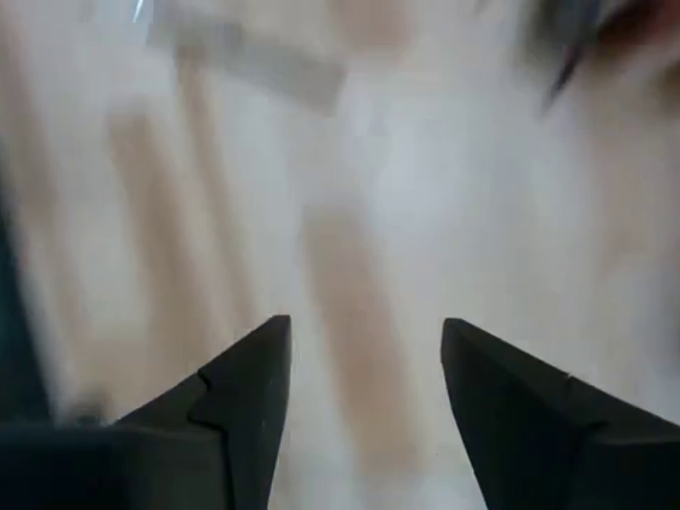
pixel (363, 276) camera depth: 257 millimetres.
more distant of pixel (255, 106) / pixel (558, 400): Pixel (255, 106).
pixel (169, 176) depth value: 240 millimetres.
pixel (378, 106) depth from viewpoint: 257 millimetres.
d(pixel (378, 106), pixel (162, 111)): 117 millimetres.
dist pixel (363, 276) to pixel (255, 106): 109 millimetres.
